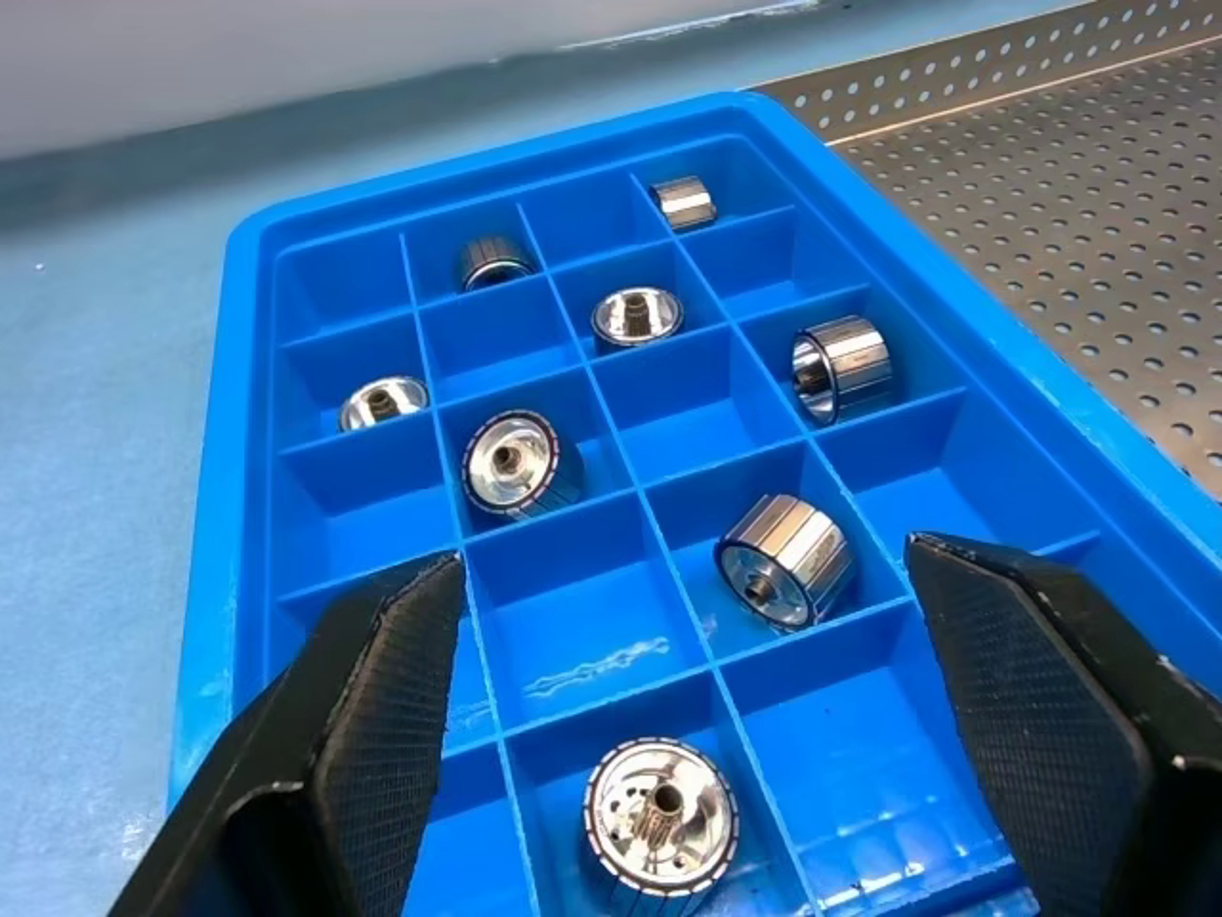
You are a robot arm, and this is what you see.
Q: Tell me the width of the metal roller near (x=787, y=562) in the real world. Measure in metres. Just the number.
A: 0.03
